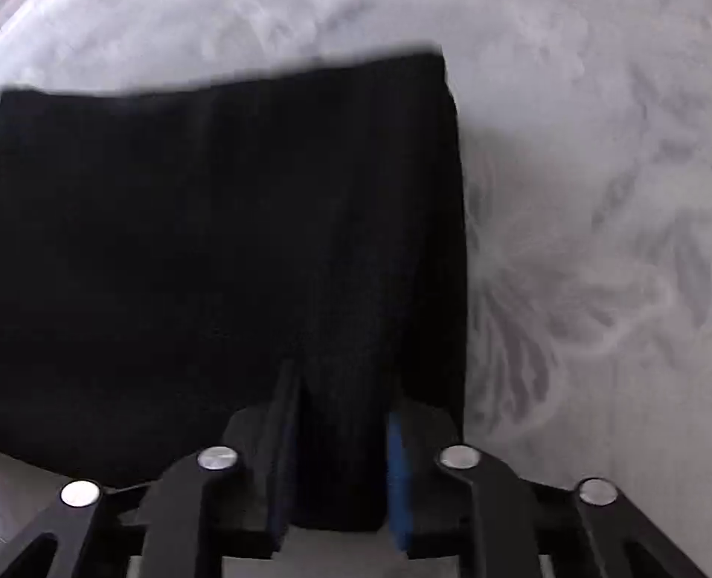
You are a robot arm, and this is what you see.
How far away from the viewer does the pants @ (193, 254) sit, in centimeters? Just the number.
18.0
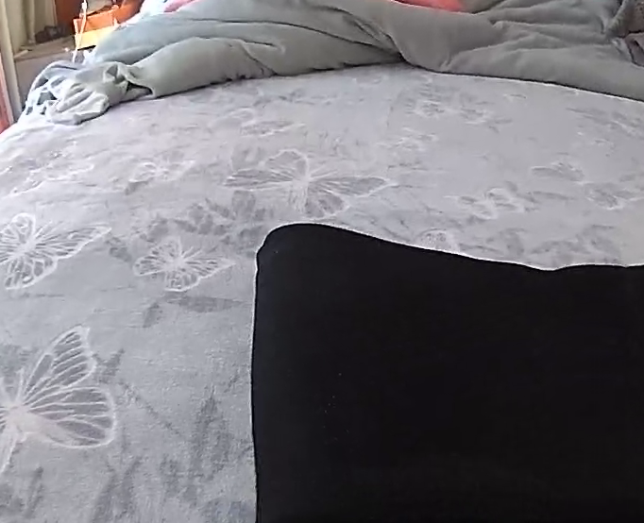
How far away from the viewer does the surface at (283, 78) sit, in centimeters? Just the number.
88.9
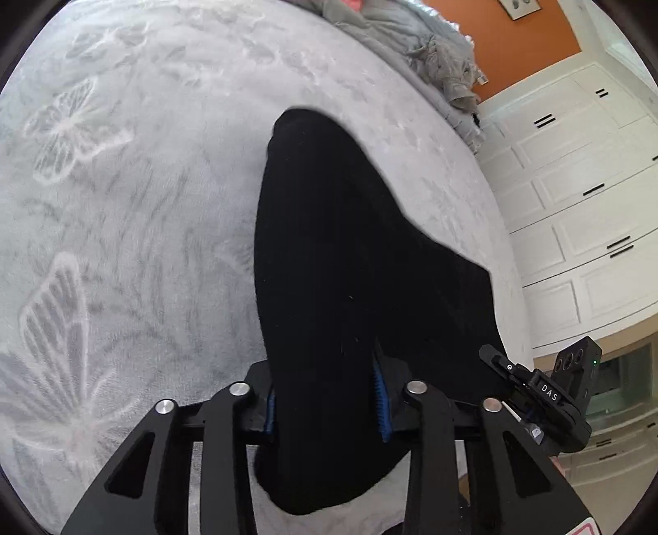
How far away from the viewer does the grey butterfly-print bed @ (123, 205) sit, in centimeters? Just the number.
11.1
